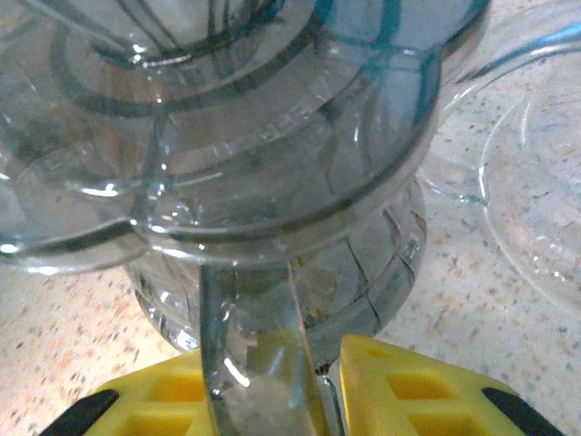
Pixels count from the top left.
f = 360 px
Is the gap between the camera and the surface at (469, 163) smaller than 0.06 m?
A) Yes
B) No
B) No
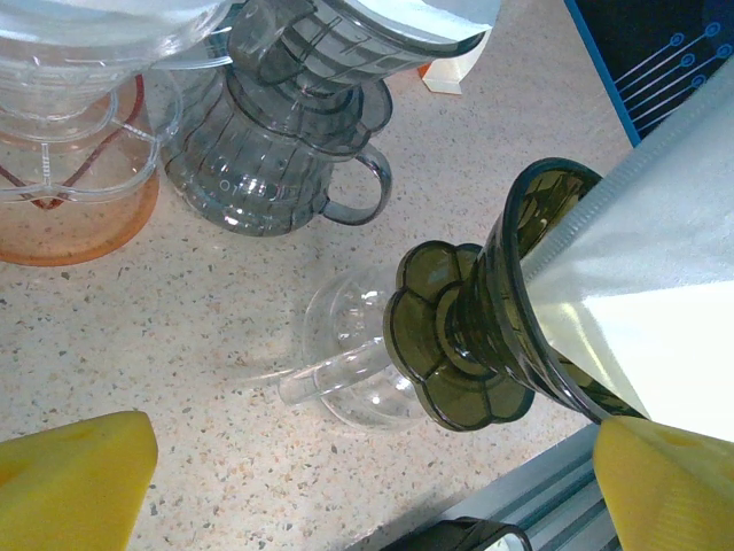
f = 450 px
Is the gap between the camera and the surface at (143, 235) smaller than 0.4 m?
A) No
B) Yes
B) Yes
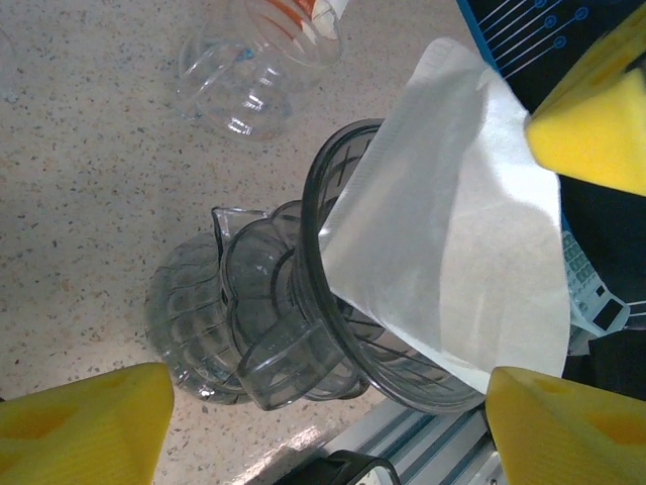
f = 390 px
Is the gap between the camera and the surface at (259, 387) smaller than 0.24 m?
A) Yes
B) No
A) Yes
